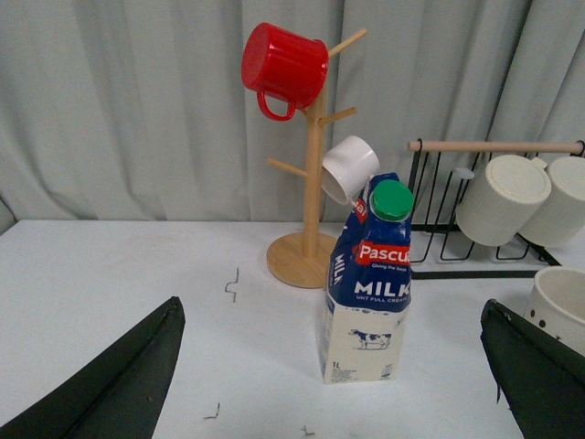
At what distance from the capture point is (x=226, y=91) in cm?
49.6

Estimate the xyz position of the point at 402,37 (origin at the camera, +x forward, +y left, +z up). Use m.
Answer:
(0.450, -0.137, 0.233)

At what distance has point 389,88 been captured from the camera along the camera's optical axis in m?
0.486

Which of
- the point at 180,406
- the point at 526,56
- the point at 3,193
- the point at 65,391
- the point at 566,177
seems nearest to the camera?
the point at 65,391

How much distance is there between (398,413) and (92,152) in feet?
1.727

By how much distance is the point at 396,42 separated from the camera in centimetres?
45.2

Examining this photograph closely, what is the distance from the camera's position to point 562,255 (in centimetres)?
56.3

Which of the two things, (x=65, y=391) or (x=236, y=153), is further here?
(x=236, y=153)

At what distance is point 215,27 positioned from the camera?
1.485 ft

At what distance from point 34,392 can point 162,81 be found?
38.2 cm

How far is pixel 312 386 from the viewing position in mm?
367

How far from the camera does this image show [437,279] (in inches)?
20.19

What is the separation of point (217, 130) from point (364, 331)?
0.354m

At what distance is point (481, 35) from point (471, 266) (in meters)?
0.311

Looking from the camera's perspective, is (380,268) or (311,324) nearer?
(380,268)

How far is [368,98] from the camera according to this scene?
19.40 inches

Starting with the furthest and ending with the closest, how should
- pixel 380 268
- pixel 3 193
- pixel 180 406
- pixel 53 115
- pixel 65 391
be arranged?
pixel 3 193 > pixel 53 115 > pixel 180 406 > pixel 380 268 > pixel 65 391

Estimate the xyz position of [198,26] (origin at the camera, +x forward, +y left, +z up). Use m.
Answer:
(0.449, 0.116, 0.245)

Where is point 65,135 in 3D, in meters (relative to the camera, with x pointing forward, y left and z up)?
(0.523, 0.328, 0.129)

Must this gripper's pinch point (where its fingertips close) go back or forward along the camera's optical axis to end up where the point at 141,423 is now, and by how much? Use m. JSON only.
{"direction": "back", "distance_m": 0.022}

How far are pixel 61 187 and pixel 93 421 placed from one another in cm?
63.5

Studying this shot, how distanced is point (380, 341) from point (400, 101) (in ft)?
1.092

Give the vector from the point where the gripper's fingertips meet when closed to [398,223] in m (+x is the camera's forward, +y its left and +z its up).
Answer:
(0.165, -0.069, 0.022)

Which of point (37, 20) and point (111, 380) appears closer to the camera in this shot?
point (111, 380)

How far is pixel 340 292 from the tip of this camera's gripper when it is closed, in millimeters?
204

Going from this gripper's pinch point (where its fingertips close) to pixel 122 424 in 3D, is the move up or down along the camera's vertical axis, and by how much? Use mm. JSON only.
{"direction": "down", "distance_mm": 18}

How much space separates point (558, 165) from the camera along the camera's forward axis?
0.441 meters
